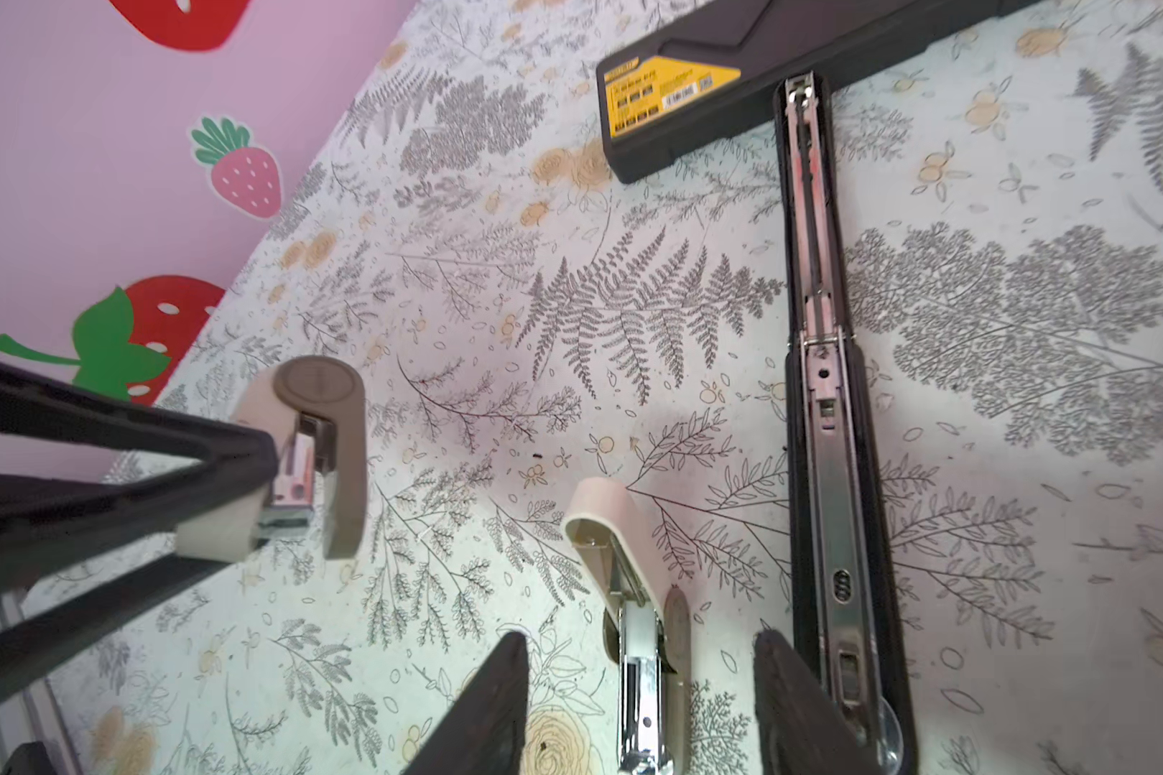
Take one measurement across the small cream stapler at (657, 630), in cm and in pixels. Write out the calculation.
Real span ≈ 3.4 cm
Edge pixels: (603, 643), (689, 624)
Span in pixels = sqrt((689 - 603)^2 + (643 - 624)^2) = 88 px
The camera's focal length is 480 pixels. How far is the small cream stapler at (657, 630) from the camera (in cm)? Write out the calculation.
Distance from the camera = focal length * real span / span in pixels = 480 * 3.4 / 88 = 18.5 cm
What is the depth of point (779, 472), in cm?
20.5
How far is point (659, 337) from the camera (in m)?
0.26
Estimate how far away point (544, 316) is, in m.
0.29
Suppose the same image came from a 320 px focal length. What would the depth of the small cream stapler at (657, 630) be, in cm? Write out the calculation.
Distance from the camera = focal length * real span / span in pixels = 320 * 3.4 / 88 = 12.4 cm
